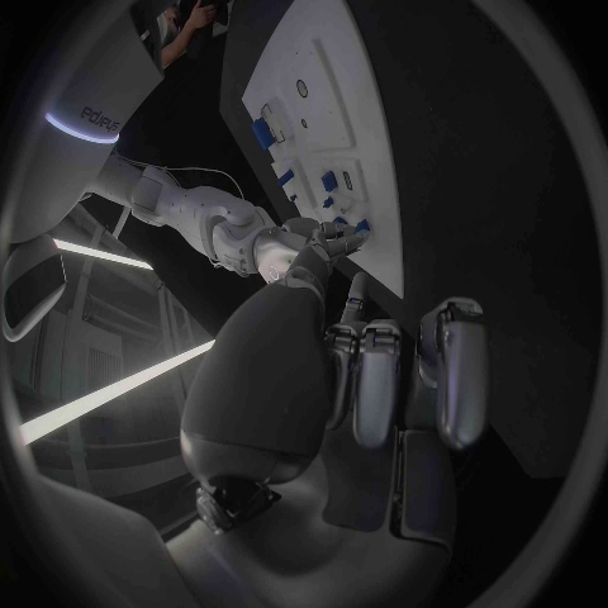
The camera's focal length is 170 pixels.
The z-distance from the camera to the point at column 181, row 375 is 1.866 metres.
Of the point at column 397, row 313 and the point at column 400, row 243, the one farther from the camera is the point at column 397, row 313.
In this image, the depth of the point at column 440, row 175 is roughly 0.111 metres.
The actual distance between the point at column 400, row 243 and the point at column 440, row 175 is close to 0.108 metres.
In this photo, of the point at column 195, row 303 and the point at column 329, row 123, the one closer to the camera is the point at column 329, row 123.
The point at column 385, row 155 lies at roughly 0.146 metres from the camera.
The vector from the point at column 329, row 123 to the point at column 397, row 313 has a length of 0.323 metres.
